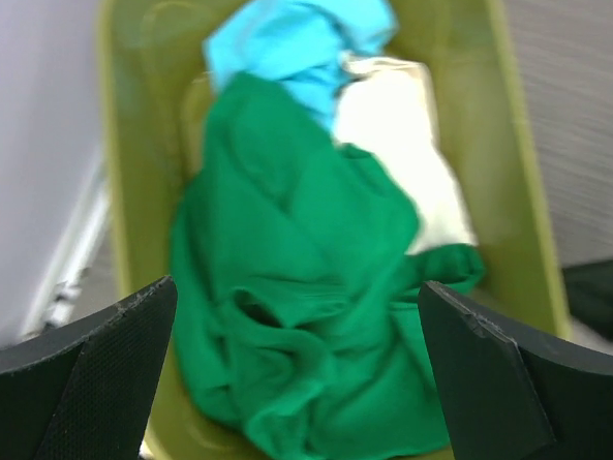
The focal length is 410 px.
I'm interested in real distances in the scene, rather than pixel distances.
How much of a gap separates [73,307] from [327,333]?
0.901 ft

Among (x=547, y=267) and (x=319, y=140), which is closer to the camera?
(x=547, y=267)

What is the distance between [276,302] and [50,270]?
0.271 metres

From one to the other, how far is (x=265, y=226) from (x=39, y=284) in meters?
0.272

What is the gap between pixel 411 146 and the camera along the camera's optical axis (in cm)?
35.5

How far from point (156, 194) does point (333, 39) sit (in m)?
0.199

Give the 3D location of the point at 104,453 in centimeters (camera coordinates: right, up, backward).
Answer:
(-4.7, -5.2, -9.4)

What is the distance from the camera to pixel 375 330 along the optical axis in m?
0.307

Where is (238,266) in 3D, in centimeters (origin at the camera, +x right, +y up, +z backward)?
(-5.2, -2.8, -31.2)

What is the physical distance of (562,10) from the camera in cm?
45.8

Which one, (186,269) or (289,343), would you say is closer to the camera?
(289,343)

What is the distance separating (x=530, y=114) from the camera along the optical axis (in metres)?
0.442

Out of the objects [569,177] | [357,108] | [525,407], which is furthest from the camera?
[569,177]

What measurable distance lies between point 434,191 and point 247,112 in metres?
0.170

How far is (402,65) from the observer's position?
368mm

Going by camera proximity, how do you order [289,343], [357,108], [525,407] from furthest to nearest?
1. [357,108]
2. [289,343]
3. [525,407]

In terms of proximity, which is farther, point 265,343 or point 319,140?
point 319,140

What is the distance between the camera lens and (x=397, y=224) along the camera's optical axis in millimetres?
320

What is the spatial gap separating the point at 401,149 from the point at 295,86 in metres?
0.108

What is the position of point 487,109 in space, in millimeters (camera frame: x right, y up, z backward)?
(131, 88, -293)

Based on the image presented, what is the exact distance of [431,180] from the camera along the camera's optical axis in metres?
0.347

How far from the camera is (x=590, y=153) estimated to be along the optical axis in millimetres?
436

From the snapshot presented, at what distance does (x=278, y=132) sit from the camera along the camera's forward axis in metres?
0.335
